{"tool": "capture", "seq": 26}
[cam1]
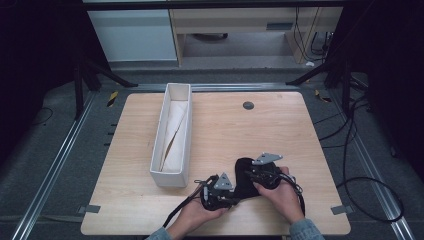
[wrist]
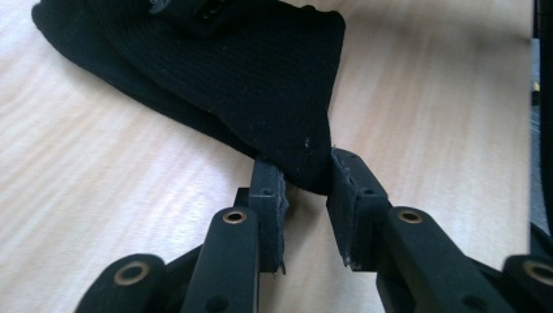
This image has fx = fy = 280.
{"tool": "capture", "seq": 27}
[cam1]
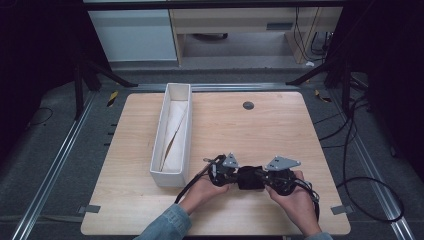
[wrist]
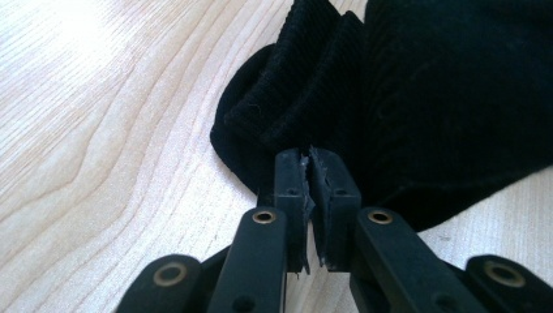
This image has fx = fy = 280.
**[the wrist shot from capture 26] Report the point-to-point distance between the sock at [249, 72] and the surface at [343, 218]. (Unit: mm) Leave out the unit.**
82

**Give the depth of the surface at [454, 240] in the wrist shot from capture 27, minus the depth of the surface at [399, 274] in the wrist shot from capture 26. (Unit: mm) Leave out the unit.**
46

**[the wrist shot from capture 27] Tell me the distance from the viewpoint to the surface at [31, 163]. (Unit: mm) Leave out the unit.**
110

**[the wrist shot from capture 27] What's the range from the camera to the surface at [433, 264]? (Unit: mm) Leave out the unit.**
54

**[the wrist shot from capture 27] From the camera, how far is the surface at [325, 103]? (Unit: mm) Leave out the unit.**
98

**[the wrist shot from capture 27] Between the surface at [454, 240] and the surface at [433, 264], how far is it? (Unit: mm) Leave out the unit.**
71

